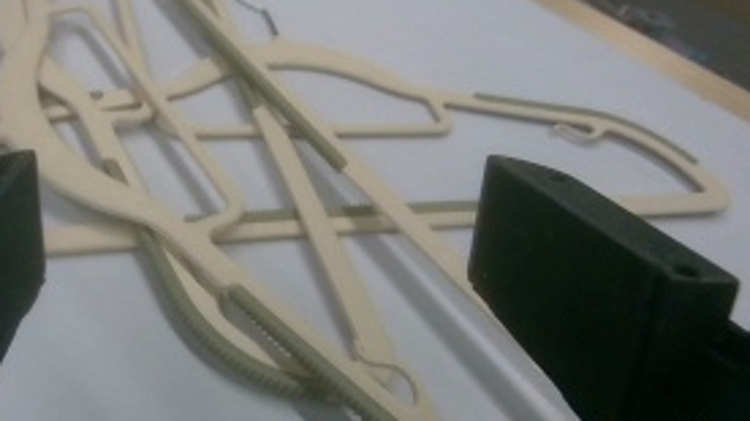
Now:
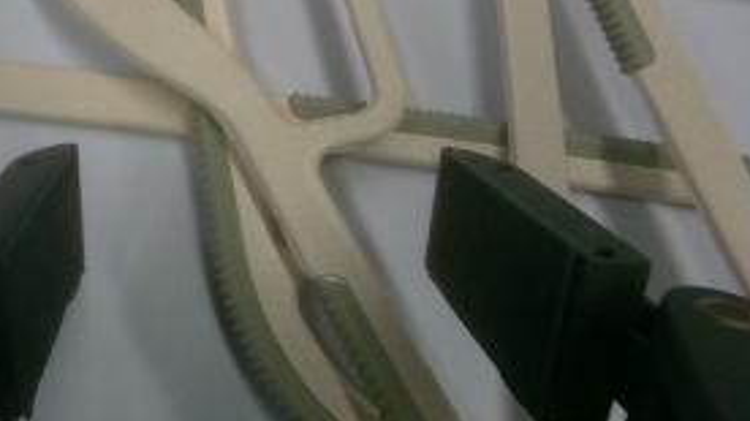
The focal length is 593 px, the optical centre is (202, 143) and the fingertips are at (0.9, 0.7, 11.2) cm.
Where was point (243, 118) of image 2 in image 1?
[162, 222]
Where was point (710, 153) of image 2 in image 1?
[391, 203]
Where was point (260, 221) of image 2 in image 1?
[188, 273]
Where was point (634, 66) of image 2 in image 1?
[339, 168]
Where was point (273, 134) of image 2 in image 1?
[181, 228]
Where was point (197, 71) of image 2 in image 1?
[130, 206]
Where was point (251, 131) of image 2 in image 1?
[169, 228]
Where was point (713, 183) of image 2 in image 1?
[398, 217]
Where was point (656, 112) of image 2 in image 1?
[360, 188]
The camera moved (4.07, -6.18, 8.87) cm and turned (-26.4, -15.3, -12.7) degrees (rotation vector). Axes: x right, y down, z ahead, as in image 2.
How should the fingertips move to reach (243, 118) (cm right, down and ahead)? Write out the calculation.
Match in image 1: (162, 222)
Lens distortion: small
With the camera's turn undone = (162, 222) rotated by (26.4, 15.3, 12.7) degrees = (340, -52)
Disparity in y = -52 - 118 = -170 px
Pixels from centre = -52 - 143 = -195 px
Depth = (focal length · move down - pixels from centre · move ahead) / disparity = (593 · (-6.18) - (-195) · 8.87) / (-170) = (-3664.74 - (-1729.65)) / (-170) = -1935.09 / (-170) = 11.4 cm
Right of the camera = (x - centre x) · depth / focal length = (243 - 202) · 11.4 / 593 = 0.8 cm
Down from the camera = (y - centre y) · depth / focal length = (118 - 143) · 11.4 / 593 = -0.5 cm
Offset = (right, down, depth) - fingertips = (0.8, -0.5, 11.4) - (0.9, 0.7, 11.2) = (-0.1, -1.2, 0.2) cm
Is that point where the fingertips would close? maybe
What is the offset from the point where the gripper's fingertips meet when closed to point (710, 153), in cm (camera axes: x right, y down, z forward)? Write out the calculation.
Match in image 1: (391, 203)
Lens distortion: small
With the camera's turn undone = (391, 203) rotated by (26.4, 15.3, 12.7) degrees = (614, -20)
Disparity in y = -20 - 153 = -173 px
Pixels from centre = -20 - 143 = -163 px
Depth = (focal length · move down - pixels from centre · move ahead) / disparity = (593 · (-6.18) - (-163) · 8.87) / (-173) = (-3664.74 - (-1445.81)) / (-173) = -2218.93 / (-173) = 12.8 cm
Right of the camera = (x - centre x) · depth / focal length = (710 - 202) · 12.8 / 593 = 11.0 cm
Down from the camera = (y - centre y) · depth / focal length = (153 - 143) · 12.8 / 593 = 0.2 cm
Offset = (right, down, depth) - fingertips = (11.0, 0.2, 12.8) - (0.9, 0.7, 11.2) = (10.1, -0.5, 1.6) cm
Is that point where the fingertips would close? no
